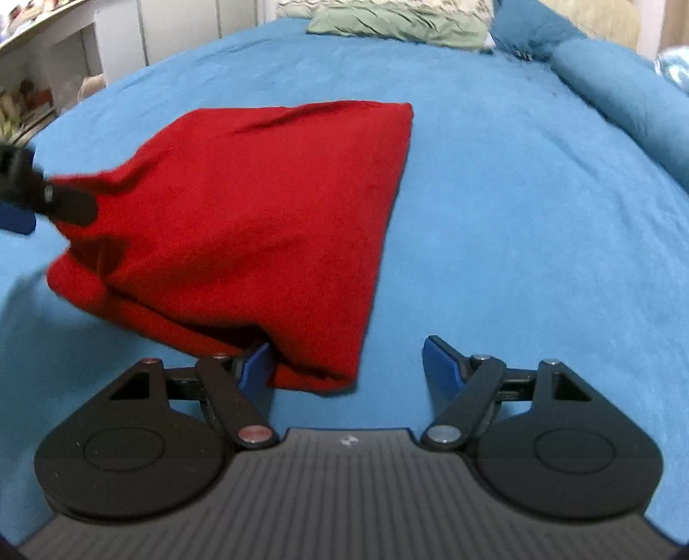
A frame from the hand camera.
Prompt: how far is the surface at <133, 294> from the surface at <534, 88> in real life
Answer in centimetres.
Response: It comes to 90.9 centimetres.

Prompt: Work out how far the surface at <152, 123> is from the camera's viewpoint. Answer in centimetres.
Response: It's about 34.9 centimetres away.

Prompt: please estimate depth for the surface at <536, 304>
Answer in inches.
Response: Depth: 6.5 inches.

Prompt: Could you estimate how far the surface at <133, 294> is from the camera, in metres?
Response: Roughly 0.133 metres.

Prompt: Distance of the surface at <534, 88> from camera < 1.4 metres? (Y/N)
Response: Y

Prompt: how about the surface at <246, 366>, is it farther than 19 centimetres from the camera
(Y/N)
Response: N

